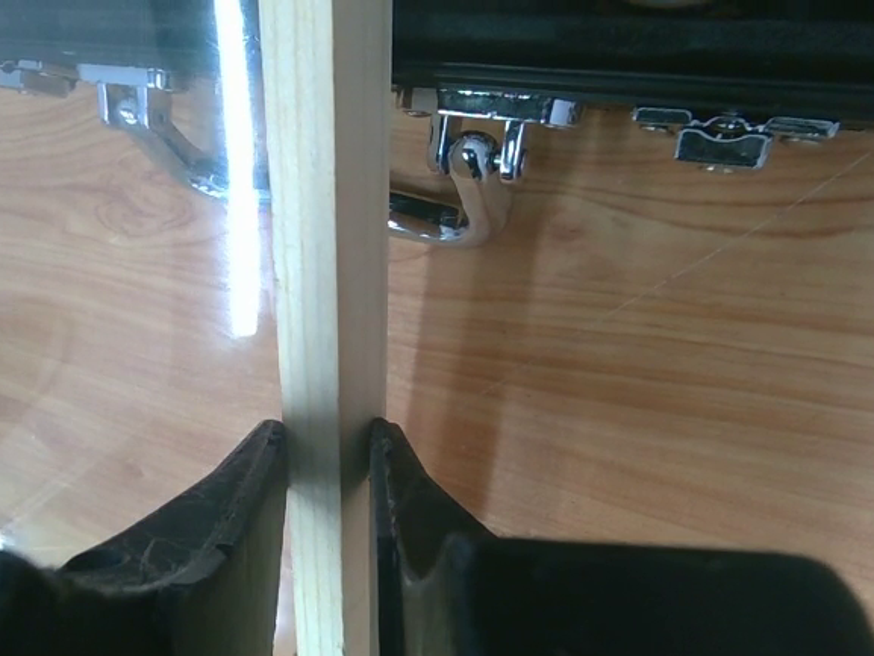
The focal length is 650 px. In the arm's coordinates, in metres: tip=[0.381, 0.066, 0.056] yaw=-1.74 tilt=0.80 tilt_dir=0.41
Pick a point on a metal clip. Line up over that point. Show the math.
Metal clip: pixel (723, 143)
Going straight down, the gripper lands at: (397, 392)
Offset right in the picture ≈ 0.075 m
Offset up in the picture ≈ 0.061 m
Picture right, in the arm's axes = (cos(yaw), sin(yaw)) = (cos(-1.74), sin(-1.74)) = (-0.168, -0.986)
Picture up, in the arm's axes = (-sin(yaw), cos(yaw)) = (0.986, -0.168)
Move = offset right × picture right + offset up × picture up = 0.075 × (-0.168, -0.986) + 0.061 × (0.986, -0.168) = (0.048, -0.084) m
Target = tip + move = (0.381, 0.066) + (0.048, -0.084) = (0.429, -0.018) m
Length of the move = √(0.048² + (-0.084)²) = 0.097 m
Lined up to begin with (within 0.02 m)? 0.097 ≥ 0.02, so no
